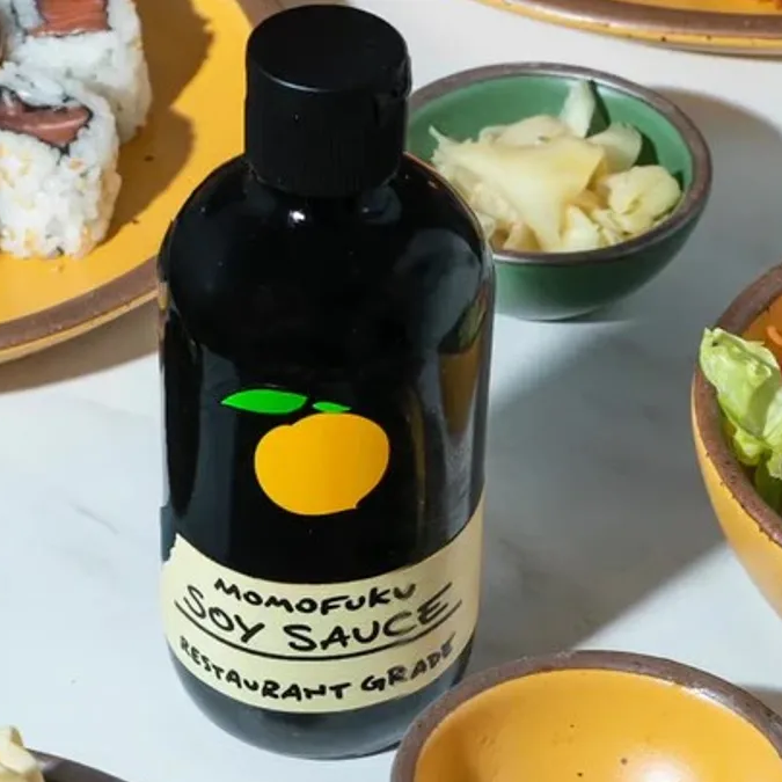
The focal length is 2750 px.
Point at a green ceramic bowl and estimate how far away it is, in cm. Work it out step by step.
Pixel: (547, 96)
Edges: (472, 71), (658, 269)
Span in the image = √((658 - 472)² + (269 - 71)²) = 272 px
True span ≈ 6.0 cm
Distance = focal length × true span / span in the image = 2750 × 6.0 / 272 = 60.7 cm
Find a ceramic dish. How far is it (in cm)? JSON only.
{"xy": [600, 726], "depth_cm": 49.4}
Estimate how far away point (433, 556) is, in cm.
48.5
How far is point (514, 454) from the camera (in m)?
0.577
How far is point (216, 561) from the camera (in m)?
0.482
